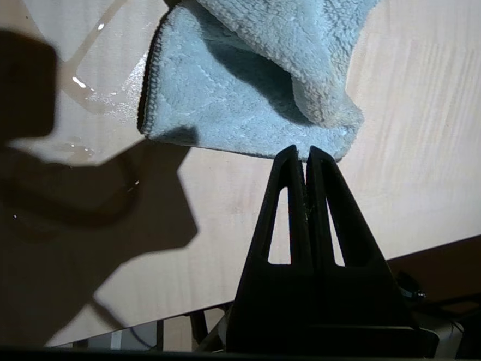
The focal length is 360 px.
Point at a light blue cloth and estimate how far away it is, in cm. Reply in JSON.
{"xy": [276, 109], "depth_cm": 22.0}
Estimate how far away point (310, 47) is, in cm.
17.2
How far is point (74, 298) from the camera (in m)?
0.21
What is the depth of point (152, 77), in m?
0.19
